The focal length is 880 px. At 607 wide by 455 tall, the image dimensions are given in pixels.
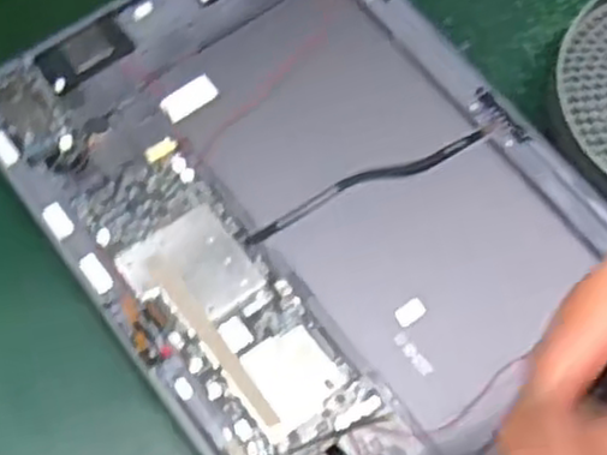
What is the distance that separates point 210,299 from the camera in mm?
302

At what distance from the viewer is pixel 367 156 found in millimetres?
334

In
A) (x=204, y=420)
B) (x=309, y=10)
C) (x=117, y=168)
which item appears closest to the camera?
(x=204, y=420)

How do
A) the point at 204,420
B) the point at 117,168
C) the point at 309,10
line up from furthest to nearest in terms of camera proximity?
the point at 309,10, the point at 117,168, the point at 204,420

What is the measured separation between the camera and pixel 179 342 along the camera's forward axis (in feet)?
0.97

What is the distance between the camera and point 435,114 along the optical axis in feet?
1.12

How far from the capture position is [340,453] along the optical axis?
286mm

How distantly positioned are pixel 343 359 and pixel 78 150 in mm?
124

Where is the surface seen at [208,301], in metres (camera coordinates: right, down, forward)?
(-0.034, 0.026, 0.302)

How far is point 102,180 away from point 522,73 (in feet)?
0.60

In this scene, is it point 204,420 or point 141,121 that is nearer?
point 204,420

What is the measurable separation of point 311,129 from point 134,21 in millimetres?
83

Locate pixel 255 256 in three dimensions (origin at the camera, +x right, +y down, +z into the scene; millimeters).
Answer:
(-18, 10, 311)

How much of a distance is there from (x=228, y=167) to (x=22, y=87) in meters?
0.09

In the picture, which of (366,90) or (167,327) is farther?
(366,90)

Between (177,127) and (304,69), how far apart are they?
0.06 meters

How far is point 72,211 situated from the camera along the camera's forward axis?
31.2 cm

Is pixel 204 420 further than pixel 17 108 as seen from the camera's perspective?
No

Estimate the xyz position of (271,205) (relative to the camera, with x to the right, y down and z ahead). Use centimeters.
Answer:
(-1.3, -0.8, 32.1)

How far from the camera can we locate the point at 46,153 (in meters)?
0.32

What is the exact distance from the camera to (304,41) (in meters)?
0.35

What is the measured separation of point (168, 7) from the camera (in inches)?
13.79

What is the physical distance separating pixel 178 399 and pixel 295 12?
16.2 centimetres
